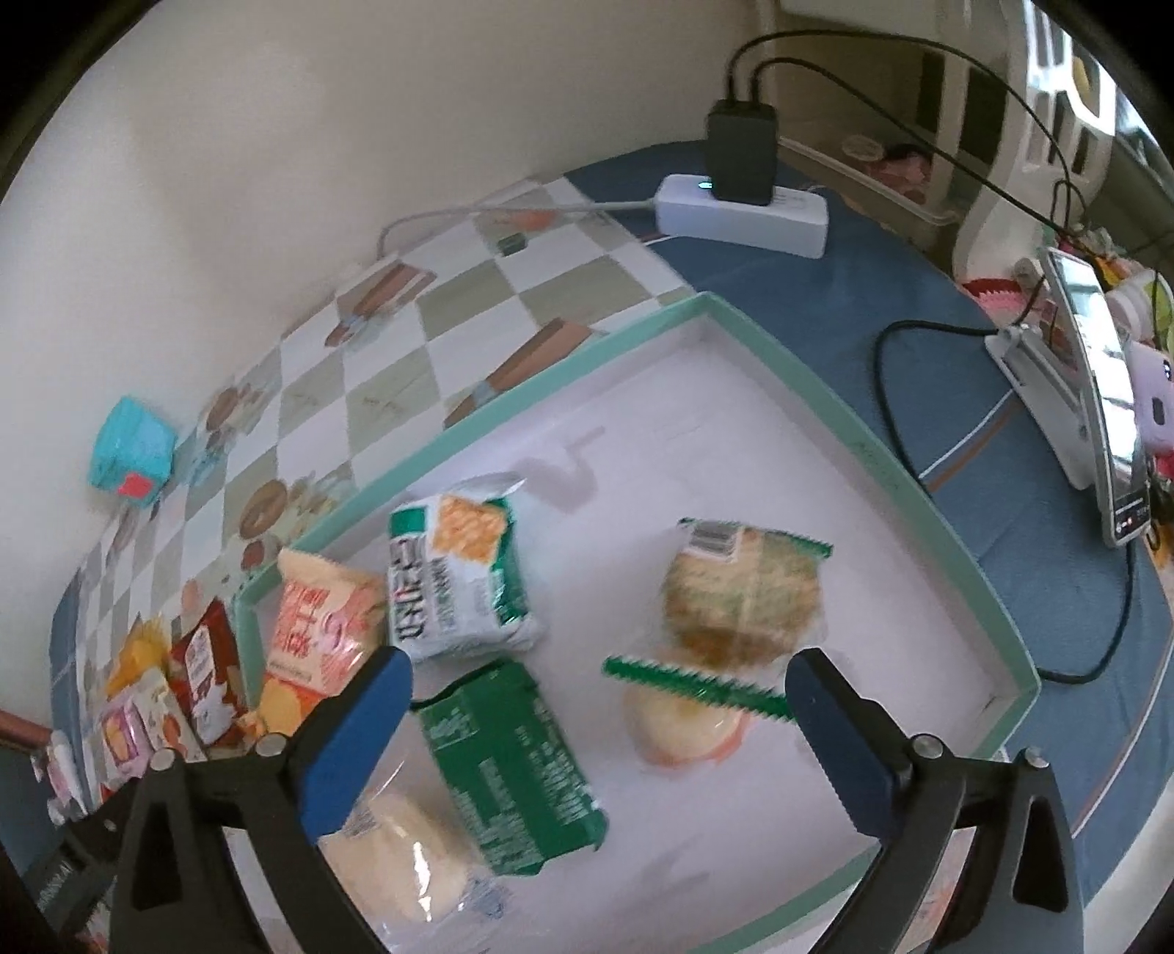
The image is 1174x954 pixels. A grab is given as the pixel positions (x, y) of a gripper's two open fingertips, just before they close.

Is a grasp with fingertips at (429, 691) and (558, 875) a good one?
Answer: Yes

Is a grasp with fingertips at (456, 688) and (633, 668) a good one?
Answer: No

